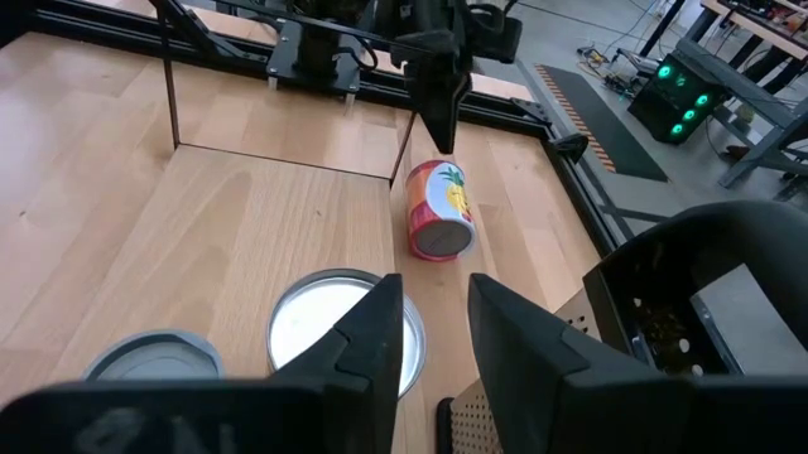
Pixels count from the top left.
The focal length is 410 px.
Operator: The pineapple can at (438,215): how far in front of the fingers, along the direction the hand points?
Robot: 258 mm.
